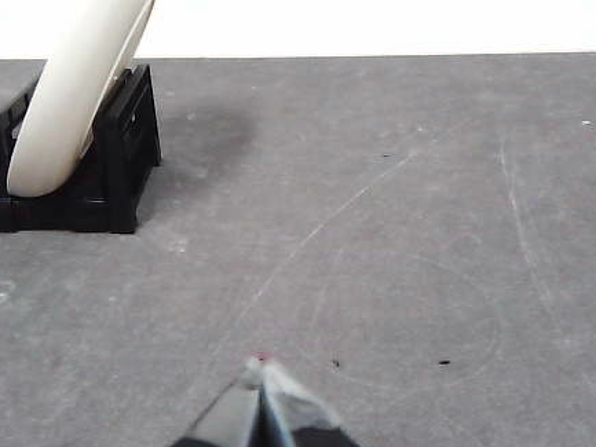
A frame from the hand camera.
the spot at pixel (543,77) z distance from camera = 26.8 inches
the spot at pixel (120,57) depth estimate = 13.9 inches
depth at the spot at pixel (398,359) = 12.1 inches
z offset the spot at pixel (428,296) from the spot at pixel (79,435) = 3.5 inches
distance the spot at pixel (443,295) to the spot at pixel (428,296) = 0.3 inches
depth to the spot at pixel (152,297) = 13.7 inches
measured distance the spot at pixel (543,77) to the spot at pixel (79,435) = 23.5 inches
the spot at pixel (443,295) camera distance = 13.9 inches
